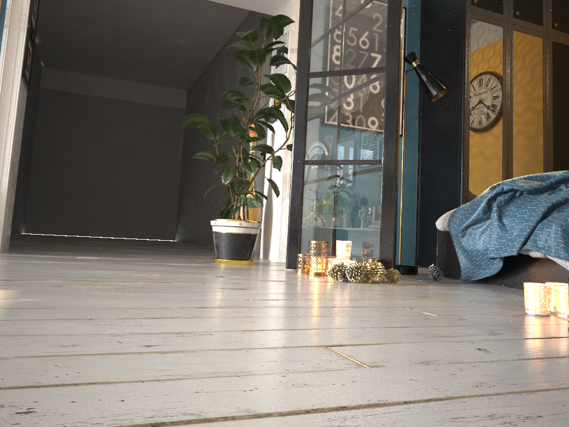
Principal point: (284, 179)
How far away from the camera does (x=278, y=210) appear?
4004mm

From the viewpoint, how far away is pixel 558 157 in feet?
14.5

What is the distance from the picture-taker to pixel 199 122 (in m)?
3.66

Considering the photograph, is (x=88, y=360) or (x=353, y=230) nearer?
(x=88, y=360)

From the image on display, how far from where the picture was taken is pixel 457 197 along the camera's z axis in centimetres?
403

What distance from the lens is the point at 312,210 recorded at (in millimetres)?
2961

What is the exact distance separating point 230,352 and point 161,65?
818cm

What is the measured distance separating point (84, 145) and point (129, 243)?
3633 mm

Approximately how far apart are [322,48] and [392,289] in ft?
5.29

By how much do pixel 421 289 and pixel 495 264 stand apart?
66cm

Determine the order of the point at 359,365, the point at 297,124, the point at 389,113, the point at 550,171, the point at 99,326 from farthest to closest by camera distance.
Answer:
the point at 550,171, the point at 297,124, the point at 389,113, the point at 99,326, the point at 359,365

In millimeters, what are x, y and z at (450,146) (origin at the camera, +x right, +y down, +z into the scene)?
(1406, -283, 4166)

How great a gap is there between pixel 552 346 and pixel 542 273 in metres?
1.53

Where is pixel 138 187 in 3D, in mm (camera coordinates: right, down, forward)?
(-2786, 138, 9391)

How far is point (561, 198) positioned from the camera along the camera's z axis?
2.41 m

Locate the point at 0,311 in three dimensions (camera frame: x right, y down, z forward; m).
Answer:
(-0.64, 0.30, 1.12)

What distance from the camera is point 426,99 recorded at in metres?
4.52

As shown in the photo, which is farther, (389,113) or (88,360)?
(389,113)

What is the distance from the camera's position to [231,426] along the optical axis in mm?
525

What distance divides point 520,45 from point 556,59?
45cm

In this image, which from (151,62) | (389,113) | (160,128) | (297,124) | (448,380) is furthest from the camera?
(160,128)

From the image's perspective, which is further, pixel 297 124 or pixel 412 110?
pixel 412 110

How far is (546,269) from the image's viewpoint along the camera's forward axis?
2412 millimetres
